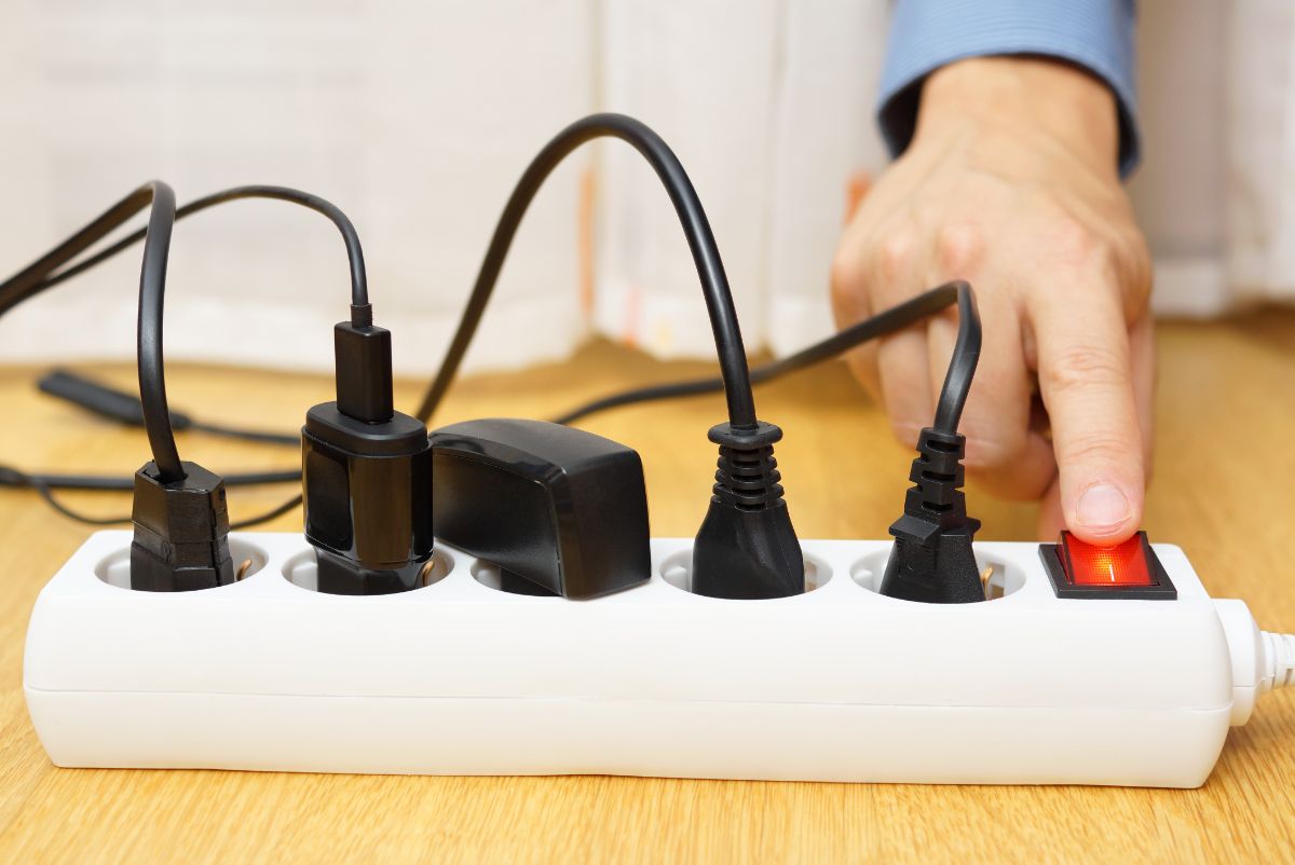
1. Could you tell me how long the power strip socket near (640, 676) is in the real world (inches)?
14 inches
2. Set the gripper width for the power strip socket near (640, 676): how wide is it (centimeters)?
7 centimeters
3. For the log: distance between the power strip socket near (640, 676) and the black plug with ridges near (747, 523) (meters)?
0.06 meters
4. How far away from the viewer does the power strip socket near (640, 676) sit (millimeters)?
537 millimeters
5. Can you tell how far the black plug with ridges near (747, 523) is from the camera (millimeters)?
552 millimeters
